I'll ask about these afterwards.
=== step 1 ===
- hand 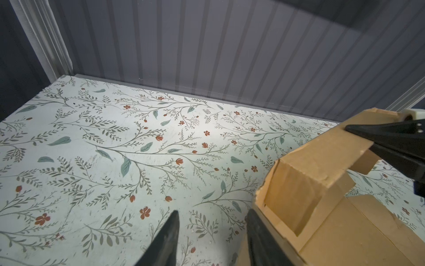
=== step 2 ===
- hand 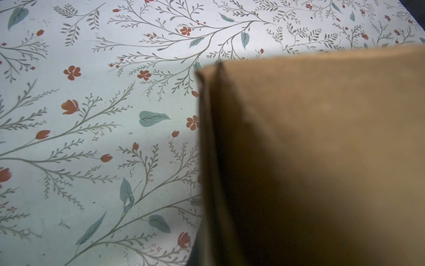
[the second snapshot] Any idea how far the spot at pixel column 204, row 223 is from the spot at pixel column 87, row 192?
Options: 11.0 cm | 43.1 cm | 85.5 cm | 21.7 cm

11.0 cm

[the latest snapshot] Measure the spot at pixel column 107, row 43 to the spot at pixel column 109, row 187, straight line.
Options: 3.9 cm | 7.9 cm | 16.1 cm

16.1 cm

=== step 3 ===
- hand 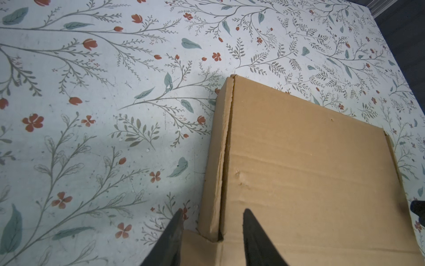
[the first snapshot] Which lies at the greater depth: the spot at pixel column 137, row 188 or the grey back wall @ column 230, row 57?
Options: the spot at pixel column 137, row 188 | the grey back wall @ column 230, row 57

the grey back wall @ column 230, row 57

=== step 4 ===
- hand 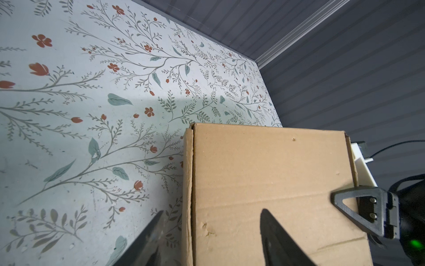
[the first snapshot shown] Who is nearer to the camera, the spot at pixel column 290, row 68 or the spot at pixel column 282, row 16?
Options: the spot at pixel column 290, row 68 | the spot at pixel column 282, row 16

the spot at pixel column 282, row 16

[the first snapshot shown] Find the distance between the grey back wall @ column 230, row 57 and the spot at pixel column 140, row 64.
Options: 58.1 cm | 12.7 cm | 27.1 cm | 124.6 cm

27.1 cm

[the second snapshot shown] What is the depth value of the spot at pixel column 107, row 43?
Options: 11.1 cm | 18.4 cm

18.4 cm

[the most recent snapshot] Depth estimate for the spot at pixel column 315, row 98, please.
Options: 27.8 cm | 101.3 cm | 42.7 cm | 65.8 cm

65.8 cm

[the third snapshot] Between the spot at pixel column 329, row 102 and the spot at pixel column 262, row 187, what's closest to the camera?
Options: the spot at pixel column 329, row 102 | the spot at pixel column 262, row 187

the spot at pixel column 262, row 187

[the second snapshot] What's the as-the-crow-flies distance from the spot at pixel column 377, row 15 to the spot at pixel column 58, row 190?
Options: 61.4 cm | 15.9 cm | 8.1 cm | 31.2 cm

61.4 cm

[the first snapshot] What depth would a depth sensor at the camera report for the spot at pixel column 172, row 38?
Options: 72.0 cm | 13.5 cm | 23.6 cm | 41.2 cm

41.2 cm

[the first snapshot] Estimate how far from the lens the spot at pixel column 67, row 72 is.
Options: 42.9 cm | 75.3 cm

42.9 cm

